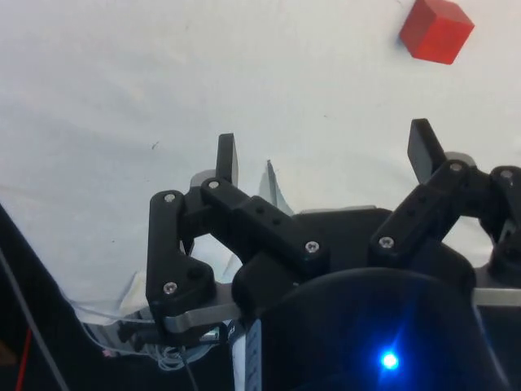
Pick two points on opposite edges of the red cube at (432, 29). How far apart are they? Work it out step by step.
True size ≈ 6.8 cm
Edge pixels: (408, 16), (462, 45)
Apparent size = √((462 - 408)² + (45 - 16)²) = 61 px
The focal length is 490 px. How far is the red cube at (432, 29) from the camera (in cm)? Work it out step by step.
Distance = focal length · true size / apparent size = 490 · 6.8 / 61 = 54.6 cm
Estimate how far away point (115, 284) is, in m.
0.871
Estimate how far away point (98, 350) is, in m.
1.089
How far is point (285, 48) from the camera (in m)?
0.566
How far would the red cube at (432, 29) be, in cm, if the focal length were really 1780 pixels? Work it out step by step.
Distance = focal length · true size / apparent size = 1780 · 6.8 / 61 = 198.4 cm
